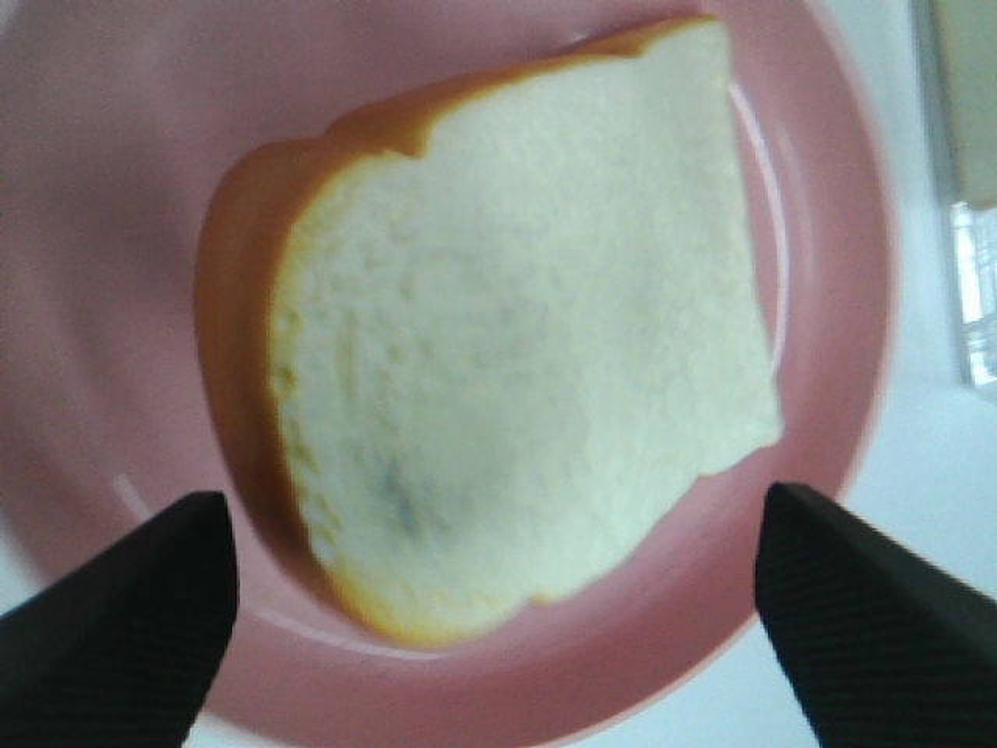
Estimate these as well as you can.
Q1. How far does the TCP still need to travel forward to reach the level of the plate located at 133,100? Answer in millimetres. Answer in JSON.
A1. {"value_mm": 54}

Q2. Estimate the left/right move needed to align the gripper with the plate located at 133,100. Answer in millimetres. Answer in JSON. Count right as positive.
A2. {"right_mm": -68}

